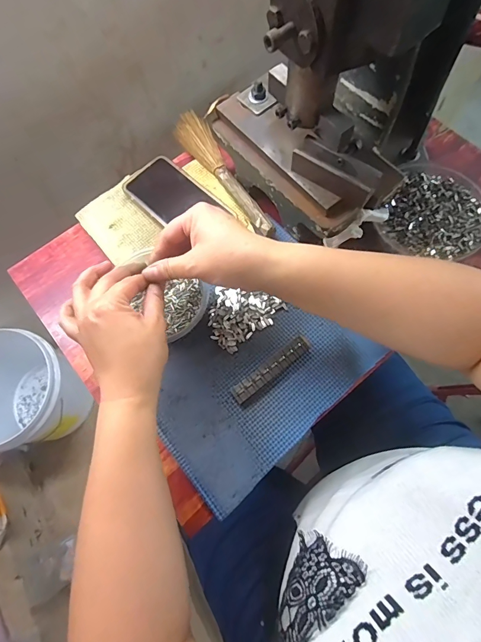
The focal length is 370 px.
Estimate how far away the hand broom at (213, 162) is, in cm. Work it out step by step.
Edges: (182, 113), (263, 236)
True span ≈ 19.5 cm
Span in the image = √((263 − 182)² + (236 − 113)²) = 147 px
Distance from the camera = focal length × true span / span in the image = 370 × 19.5 / 147 = 49.1 cm
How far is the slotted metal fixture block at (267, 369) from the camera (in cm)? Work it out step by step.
Edges: (235, 400), (309, 342)
True span ≈ 10.3 cm
Span in the image = √((309 − 235)² + (400 − 342)²) = 94 px
Distance from the camera = focal length × true span / span in the image = 370 × 10.3 / 94 = 40.5 cm
